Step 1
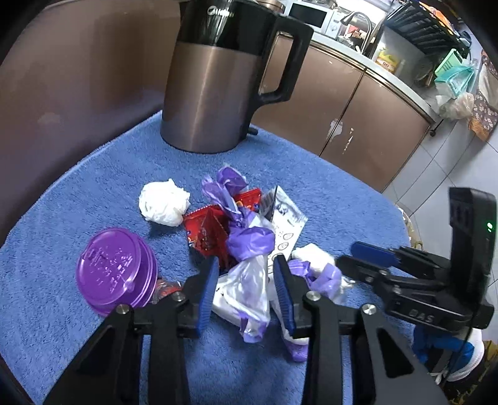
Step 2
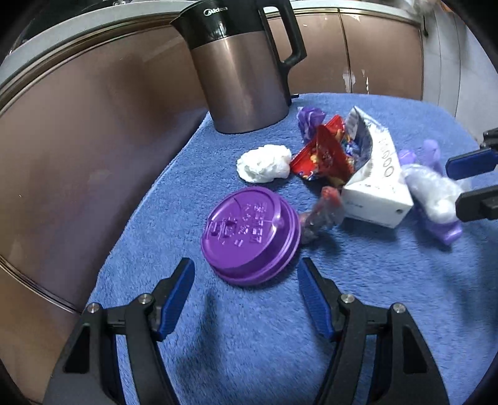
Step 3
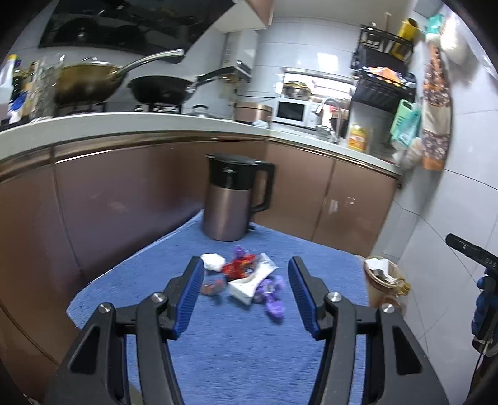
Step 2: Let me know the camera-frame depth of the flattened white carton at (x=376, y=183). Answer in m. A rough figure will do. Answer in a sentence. The estimated depth of the flattened white carton at (x=376, y=183) from the camera is 0.11 m.
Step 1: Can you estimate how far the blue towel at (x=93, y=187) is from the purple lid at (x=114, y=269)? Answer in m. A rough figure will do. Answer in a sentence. The segment joining the purple lid at (x=114, y=269) and the blue towel at (x=93, y=187) has a length of 0.14 m.
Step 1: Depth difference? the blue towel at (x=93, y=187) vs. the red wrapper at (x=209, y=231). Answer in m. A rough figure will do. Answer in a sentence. The additional distance from the camera to the blue towel at (x=93, y=187), beyond the red wrapper at (x=209, y=231), is 0.05 m.
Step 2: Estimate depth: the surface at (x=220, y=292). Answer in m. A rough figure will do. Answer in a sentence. Looking through the camera, the surface at (x=220, y=292) is about 0.14 m away.
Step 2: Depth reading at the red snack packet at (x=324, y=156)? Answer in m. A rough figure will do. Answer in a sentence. By my estimate, the red snack packet at (x=324, y=156) is 0.14 m from the camera.
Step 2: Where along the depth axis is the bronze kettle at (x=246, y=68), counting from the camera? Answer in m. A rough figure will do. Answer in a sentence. The z-distance from the camera to the bronze kettle at (x=246, y=68) is 0.23 m.
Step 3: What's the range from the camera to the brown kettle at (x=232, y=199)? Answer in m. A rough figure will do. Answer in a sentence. The image puts the brown kettle at (x=232, y=199) at a depth of 0.53 m.
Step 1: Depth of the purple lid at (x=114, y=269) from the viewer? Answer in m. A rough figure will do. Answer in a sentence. The estimated depth of the purple lid at (x=114, y=269) from the camera is 0.12 m.
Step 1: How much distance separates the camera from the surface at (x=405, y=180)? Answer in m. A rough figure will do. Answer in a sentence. The surface at (x=405, y=180) lies at roughly 0.74 m from the camera.
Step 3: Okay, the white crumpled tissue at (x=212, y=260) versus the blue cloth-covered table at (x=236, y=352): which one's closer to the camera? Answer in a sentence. Comparing the white crumpled tissue at (x=212, y=260) and the blue cloth-covered table at (x=236, y=352), the smaller distance from the camera belongs to the blue cloth-covered table.
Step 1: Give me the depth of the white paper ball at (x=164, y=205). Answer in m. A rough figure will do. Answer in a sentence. The camera is separated from the white paper ball at (x=164, y=205) by 0.17 m.
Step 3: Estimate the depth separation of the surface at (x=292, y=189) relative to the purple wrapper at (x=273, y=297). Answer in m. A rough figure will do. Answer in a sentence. Subtracting the depth of the purple wrapper at (x=273, y=297) from that of the surface at (x=292, y=189) gives 0.87 m.
